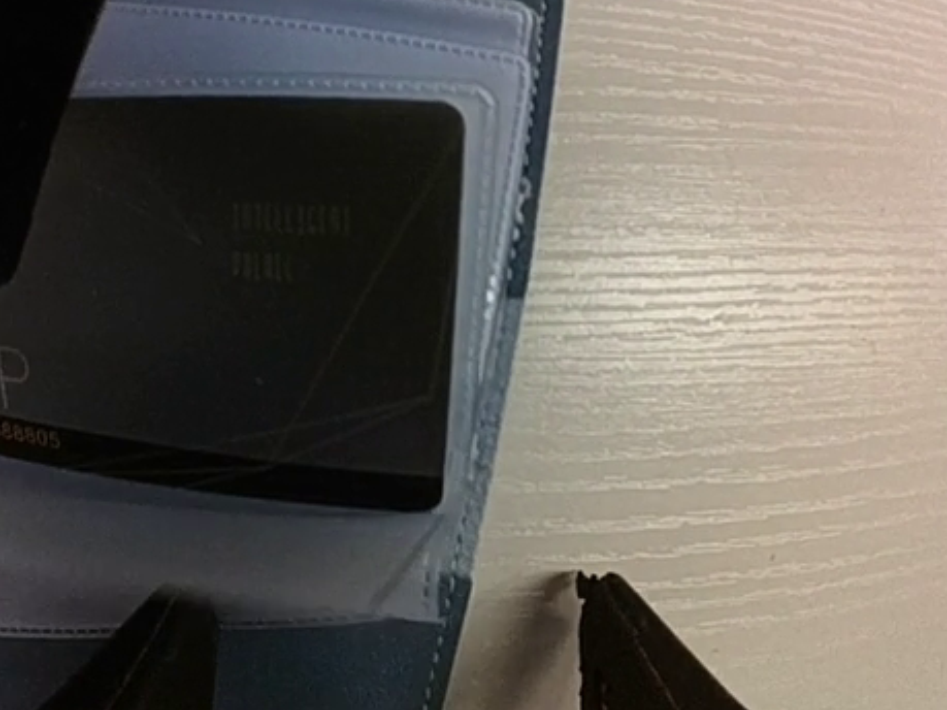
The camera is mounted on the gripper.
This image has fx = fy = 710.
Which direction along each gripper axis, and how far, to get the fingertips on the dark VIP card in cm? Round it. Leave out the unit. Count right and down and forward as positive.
(-2, -4, 2)

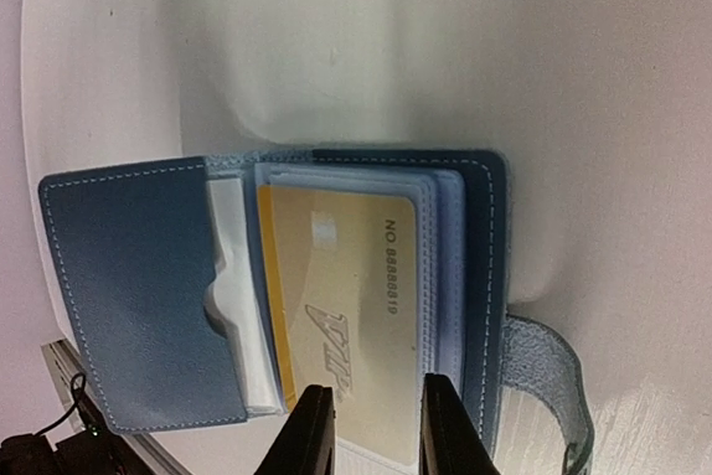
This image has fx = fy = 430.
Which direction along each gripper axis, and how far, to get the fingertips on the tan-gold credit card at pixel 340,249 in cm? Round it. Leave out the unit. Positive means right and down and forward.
(-1, -2, 3)

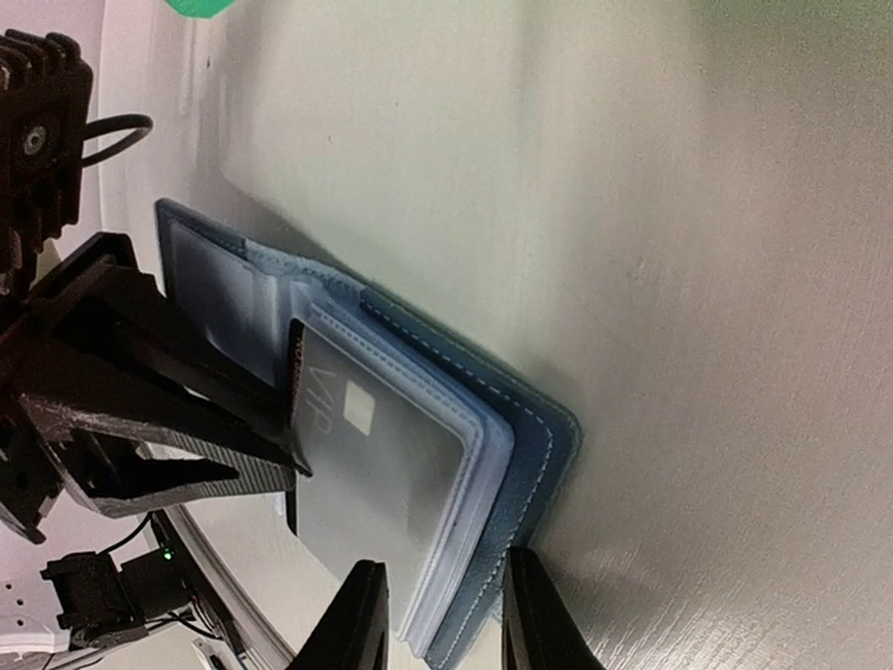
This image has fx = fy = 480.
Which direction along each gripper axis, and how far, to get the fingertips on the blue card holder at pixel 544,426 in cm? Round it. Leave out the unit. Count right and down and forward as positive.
(2, -4, 0)

